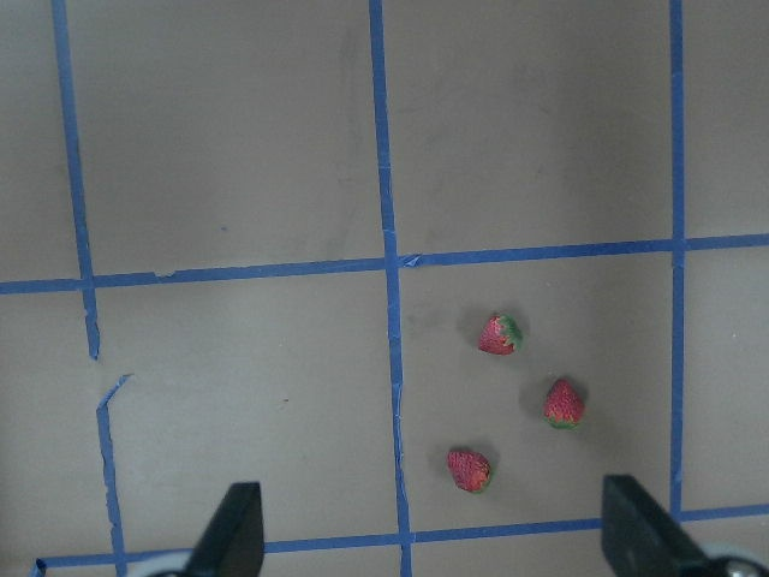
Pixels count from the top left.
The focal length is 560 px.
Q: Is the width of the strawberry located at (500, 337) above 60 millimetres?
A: no
